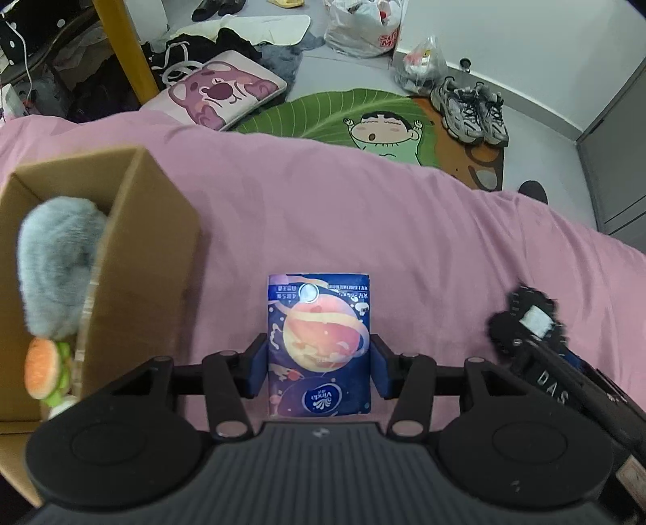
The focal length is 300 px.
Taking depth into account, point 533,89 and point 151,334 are 1.310 m apart.
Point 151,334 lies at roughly 0.135 m from the camera.
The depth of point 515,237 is 0.198 m.
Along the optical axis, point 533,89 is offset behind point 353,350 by 0.638 m.
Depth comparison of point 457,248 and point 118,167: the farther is point 457,248.
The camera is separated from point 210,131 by 0.234 m.
